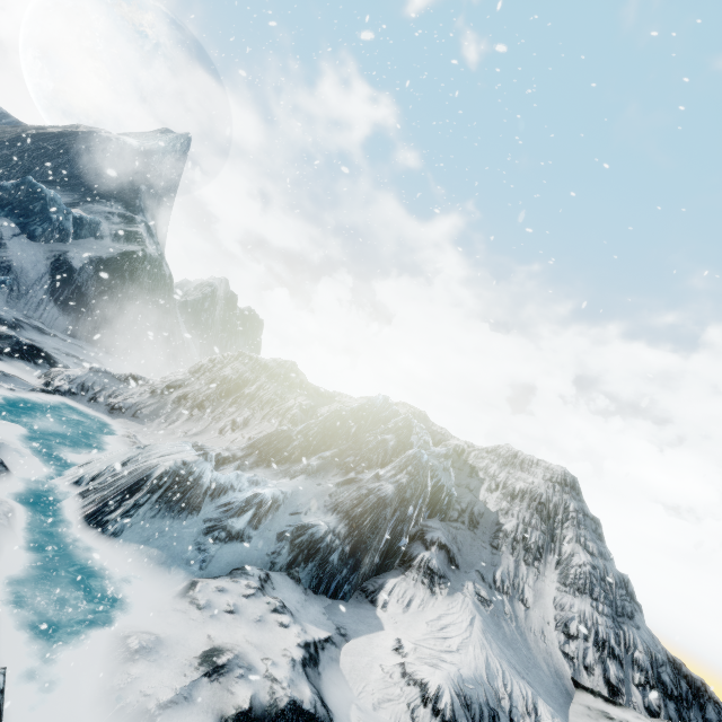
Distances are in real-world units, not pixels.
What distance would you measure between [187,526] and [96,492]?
1.75m

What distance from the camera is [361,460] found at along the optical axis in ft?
37.8

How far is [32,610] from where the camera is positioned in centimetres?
421

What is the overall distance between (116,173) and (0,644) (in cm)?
5874

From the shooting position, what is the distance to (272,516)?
817 cm

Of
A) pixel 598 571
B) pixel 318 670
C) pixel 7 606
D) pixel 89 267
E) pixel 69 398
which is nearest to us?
pixel 7 606

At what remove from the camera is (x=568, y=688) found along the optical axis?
24.3 ft

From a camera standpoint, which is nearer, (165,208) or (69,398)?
(69,398)

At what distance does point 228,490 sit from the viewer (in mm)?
7992

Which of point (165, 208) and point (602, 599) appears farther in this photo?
point (165, 208)

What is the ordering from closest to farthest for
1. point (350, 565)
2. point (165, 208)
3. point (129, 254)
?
point (350, 565) < point (129, 254) < point (165, 208)

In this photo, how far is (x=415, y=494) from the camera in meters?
10.2

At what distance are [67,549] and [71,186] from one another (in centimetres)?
5231

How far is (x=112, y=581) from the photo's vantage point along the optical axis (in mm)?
5219

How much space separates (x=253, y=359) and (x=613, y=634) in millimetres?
15749

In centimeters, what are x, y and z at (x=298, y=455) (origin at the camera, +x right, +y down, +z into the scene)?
(-194, 292, 1120)

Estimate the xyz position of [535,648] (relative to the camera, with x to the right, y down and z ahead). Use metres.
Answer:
(3.86, 6.35, 7.99)

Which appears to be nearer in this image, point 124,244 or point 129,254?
point 129,254

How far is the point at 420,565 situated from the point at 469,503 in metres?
3.95

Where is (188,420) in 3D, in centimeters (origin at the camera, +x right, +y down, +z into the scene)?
(-682, 235, 1430)

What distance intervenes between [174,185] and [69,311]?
123 ft

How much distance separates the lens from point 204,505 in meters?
7.31

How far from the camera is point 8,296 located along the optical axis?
24.7 meters
